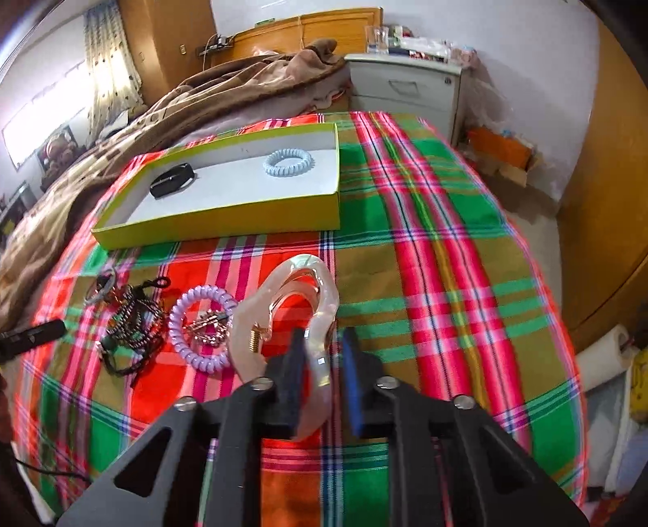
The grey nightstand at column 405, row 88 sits 25.8 inches from the camera.
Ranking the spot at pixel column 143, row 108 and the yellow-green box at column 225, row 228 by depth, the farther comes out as the spot at pixel column 143, row 108.
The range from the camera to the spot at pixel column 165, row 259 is 7.5 inches.
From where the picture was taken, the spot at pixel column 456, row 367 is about 4.6 inches away.
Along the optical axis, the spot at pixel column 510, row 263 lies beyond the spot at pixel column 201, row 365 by 1.1 inches.
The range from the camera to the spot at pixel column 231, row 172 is 10.6 inches.
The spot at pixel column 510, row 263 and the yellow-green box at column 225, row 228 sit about 9.0 inches from each other.
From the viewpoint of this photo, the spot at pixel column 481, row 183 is 8.6 inches away.
